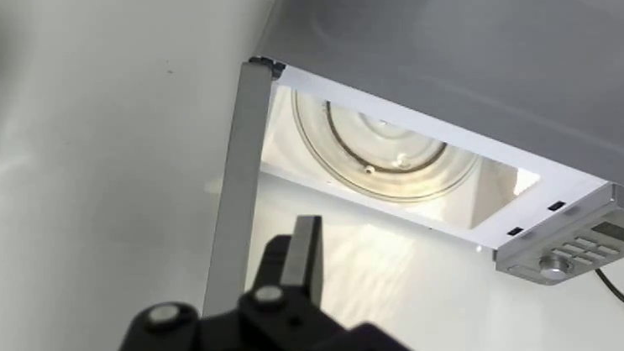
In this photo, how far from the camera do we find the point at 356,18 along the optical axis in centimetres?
55.4

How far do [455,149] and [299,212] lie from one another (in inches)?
8.82

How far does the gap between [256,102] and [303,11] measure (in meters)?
0.12

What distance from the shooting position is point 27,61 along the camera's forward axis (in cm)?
73.2

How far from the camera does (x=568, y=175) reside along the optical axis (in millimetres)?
544

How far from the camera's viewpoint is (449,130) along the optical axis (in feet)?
1.75

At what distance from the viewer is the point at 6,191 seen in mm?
668

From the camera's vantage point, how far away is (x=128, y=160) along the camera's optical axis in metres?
0.71

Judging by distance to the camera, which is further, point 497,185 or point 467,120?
point 497,185

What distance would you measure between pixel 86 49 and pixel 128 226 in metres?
0.24

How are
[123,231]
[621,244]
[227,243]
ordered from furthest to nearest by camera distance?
[123,231], [621,244], [227,243]

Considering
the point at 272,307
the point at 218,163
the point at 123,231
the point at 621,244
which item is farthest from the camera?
the point at 218,163

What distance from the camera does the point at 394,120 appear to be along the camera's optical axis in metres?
0.54

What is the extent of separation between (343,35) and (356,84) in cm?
5.6

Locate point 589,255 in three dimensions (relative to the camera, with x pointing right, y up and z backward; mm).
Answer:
(308, -89, -616)

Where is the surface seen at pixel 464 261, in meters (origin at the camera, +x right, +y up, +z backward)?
(0.201, -0.113, -0.742)

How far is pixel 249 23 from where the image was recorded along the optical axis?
2.691 feet

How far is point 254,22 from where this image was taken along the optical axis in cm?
82.3

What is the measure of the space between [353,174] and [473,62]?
0.22 metres

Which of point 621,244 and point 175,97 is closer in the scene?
point 621,244

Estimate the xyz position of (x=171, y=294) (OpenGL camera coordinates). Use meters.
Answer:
(-0.154, -0.132, -0.658)

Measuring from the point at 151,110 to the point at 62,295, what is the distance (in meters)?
0.24
